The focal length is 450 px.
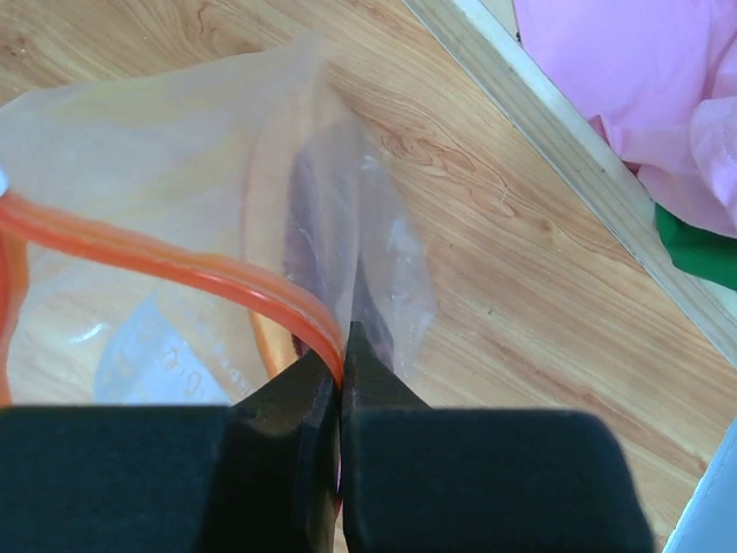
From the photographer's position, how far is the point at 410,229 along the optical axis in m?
0.37

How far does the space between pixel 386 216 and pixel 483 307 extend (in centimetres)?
11.5

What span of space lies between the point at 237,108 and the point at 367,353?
295mm

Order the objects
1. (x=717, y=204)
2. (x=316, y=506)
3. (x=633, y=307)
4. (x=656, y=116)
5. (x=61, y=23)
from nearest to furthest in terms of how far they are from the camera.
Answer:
1. (x=316, y=506)
2. (x=717, y=204)
3. (x=61, y=23)
4. (x=656, y=116)
5. (x=633, y=307)

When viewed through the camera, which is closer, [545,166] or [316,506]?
[316,506]

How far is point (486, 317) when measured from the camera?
0.39 meters

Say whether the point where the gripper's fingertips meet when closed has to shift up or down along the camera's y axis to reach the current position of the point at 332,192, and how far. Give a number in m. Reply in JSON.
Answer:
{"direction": "up", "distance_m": 0.083}

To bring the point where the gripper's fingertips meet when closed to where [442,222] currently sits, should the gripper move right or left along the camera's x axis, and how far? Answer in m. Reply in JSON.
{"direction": "right", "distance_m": 0.071}

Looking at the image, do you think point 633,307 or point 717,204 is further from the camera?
point 633,307

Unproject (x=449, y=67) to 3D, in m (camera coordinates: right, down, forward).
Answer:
(0.070, -0.171, 0.369)

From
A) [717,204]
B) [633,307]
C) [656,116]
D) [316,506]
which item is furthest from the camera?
[633,307]

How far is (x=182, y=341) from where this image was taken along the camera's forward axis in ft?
1.16

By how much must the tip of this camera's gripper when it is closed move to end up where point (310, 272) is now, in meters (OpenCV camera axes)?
(-0.035, -0.020, 0.187)

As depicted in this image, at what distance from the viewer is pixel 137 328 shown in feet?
1.14

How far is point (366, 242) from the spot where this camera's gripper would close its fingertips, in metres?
0.22

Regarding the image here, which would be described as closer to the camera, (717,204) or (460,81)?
(717,204)

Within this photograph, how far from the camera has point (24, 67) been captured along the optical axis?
32.6cm

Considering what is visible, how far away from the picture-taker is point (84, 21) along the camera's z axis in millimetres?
329

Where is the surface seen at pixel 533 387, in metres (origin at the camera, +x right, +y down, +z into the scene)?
(0.150, 0.101, 0.396)

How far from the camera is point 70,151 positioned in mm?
334

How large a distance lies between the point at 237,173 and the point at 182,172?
4.2 centimetres

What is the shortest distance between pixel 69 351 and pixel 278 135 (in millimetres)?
232

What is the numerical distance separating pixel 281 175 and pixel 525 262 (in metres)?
0.22

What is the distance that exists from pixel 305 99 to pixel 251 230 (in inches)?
4.41

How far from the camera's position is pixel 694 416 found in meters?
0.42

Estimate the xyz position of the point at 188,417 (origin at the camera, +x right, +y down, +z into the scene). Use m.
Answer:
(-0.013, 0.011, 0.033)

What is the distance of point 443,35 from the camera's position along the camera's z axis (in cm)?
35.3
